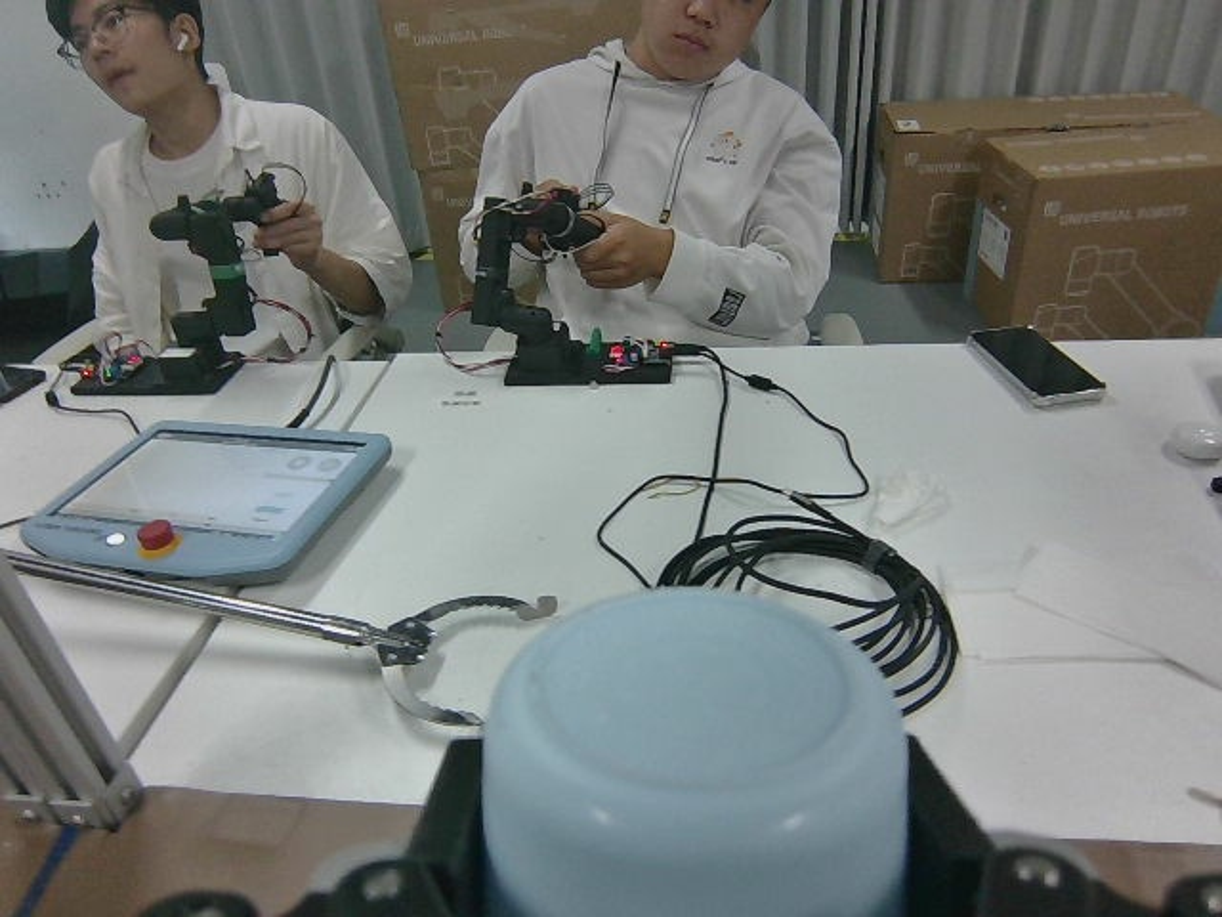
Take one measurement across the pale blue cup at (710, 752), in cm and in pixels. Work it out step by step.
Physical size ≈ 5.6 cm
Opposite edges: (485, 752), (905, 752)
Size in pixels = 905 − 485 = 420 px
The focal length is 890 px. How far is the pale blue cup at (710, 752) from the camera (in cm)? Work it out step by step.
Distance = focal length × physical size ÷ size in pixels = 890 × 5.6 ÷ 420 = 11.9 cm
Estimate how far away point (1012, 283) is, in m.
2.44
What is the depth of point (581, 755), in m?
0.11
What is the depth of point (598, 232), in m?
1.12
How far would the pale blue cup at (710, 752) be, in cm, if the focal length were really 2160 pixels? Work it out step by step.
Distance = focal length × physical size ÷ size in pixels = 2160 × 5.6 ÷ 420 = 28.8 cm
